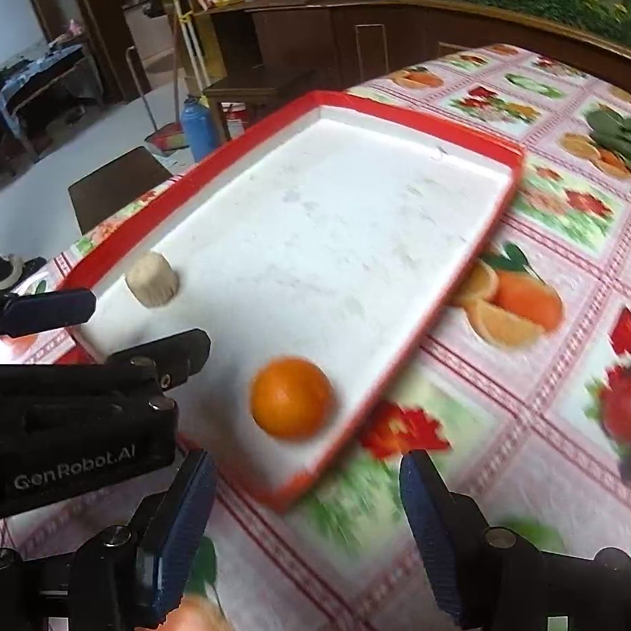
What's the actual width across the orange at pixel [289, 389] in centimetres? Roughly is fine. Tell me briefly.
I'd put it at 3 cm.
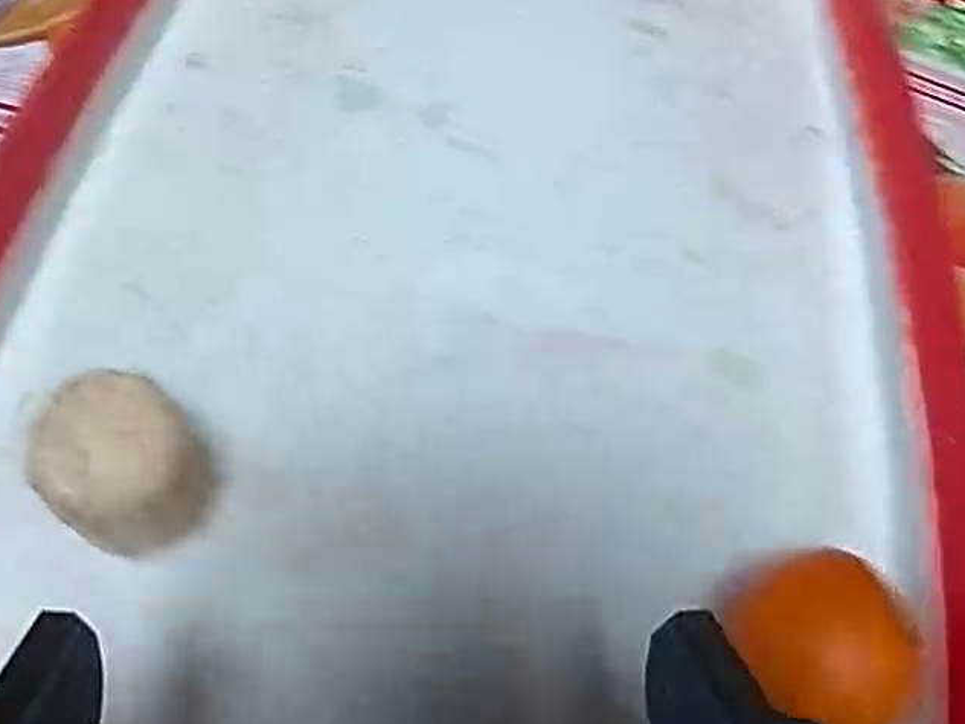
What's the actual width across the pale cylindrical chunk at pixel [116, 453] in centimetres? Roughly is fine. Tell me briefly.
I'd put it at 3 cm.
